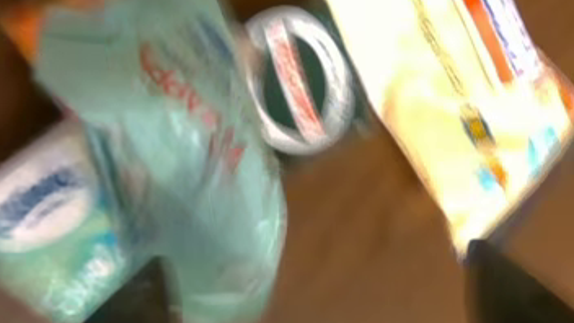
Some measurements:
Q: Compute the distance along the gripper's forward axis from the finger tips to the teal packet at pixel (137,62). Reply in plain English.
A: Along the tool axis, the teal packet at pixel (137,62) sits beyond the tool tip by 8.5 centimeters.
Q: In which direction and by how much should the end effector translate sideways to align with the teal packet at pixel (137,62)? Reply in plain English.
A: The arm's lateral step to align the jaws with the teal packet at pixel (137,62) is 5.4 centimeters left.
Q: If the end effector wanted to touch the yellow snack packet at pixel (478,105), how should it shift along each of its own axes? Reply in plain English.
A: The hand-frame displacement from the fingertips to the yellow snack packet at pixel (478,105) is 8.1 centimeters right, 3.6 centimeters down and 15.9 centimeters forward.
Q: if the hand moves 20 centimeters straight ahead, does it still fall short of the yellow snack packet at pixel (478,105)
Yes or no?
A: no
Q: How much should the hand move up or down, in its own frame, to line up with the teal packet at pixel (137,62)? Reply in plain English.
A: The gripper's vertical error to the teal packet at pixel (137,62), expressed in its own frame, is 1.2 centimeters up.
